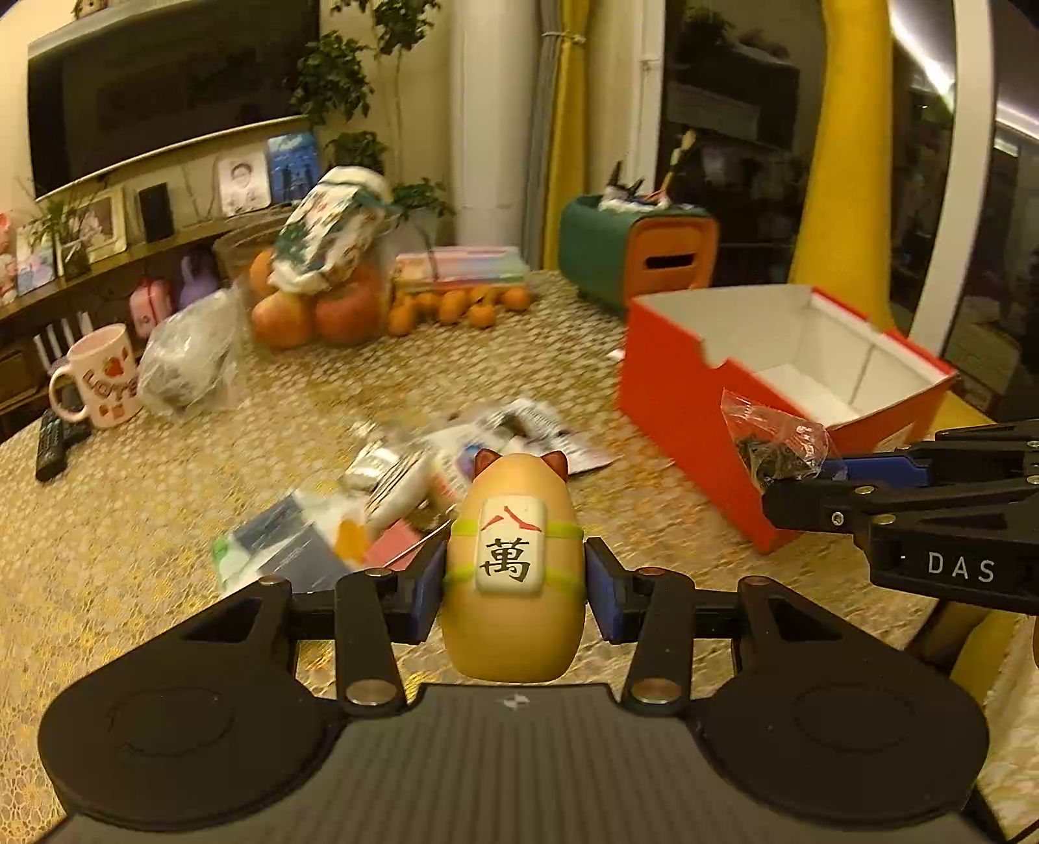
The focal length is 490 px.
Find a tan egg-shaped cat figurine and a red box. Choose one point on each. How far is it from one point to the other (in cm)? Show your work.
Tan egg-shaped cat figurine: pixel (513, 582), depth ≈ 12.0 cm
Red box: pixel (784, 347), depth ≈ 51.4 cm
Difference across the image ≈ 35.3 cm
Depth difference = 51.4 - 12.0 = 39.4 cm
Distance = √(difference across the image² + depth difference²) = √(35.3² + 39.4²) = 52.9 cm
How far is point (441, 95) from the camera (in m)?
1.538
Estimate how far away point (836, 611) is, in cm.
26.1
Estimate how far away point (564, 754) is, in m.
0.049
